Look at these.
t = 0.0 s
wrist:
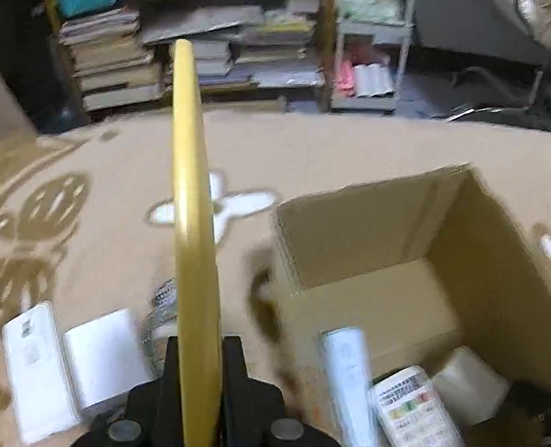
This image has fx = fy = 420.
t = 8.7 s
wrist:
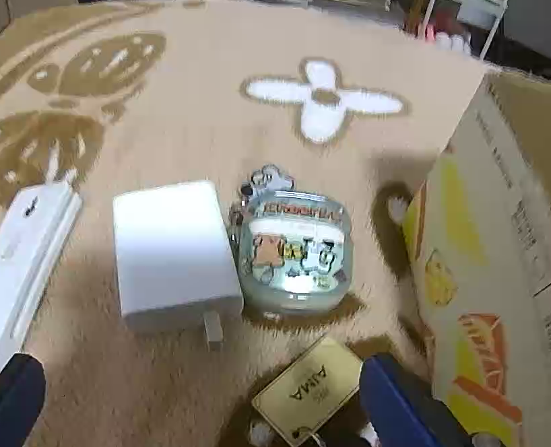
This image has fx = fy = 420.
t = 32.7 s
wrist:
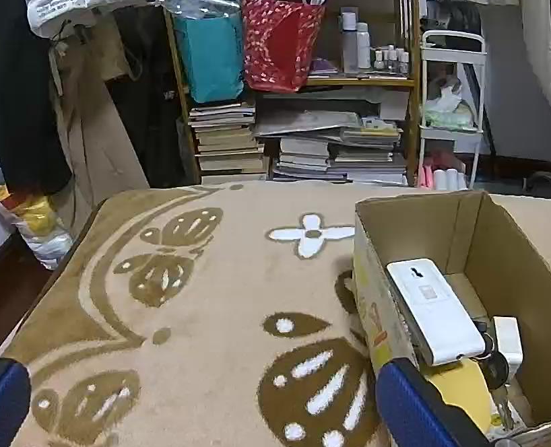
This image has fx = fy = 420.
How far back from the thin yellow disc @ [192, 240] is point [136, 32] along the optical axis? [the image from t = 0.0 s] That's about 33.2 inches.
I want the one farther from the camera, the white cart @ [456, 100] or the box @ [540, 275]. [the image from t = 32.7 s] The white cart is deeper.
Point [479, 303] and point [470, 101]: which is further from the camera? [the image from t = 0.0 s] Point [470, 101] is farther.
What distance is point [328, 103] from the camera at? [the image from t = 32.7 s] It's 49.7 inches away.
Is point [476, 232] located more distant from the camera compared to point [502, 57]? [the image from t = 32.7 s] no
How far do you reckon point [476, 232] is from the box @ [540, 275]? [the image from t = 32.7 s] 4.6 inches
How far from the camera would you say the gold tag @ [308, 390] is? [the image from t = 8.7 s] It's about 6.9 inches away.
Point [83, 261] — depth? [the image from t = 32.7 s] Point [83, 261] sits about 21.3 inches away.
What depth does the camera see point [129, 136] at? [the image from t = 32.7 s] 45.6 inches.
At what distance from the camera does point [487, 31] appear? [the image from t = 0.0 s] 50.8 inches.
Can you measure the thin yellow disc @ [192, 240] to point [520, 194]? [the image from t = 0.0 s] That's roughly 18.2 inches.
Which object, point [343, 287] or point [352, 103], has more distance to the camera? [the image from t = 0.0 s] Point [352, 103] is further.
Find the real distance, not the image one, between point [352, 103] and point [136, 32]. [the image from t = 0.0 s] It's about 24.3 inches.
